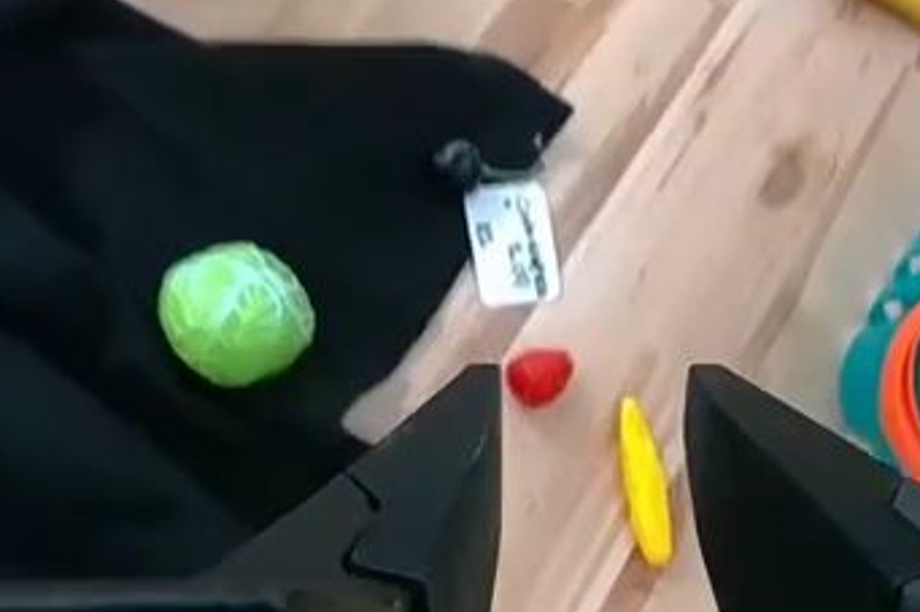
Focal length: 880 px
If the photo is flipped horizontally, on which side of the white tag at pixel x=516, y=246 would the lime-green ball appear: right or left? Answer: right
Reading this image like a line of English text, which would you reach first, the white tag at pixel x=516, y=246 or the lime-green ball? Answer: the lime-green ball
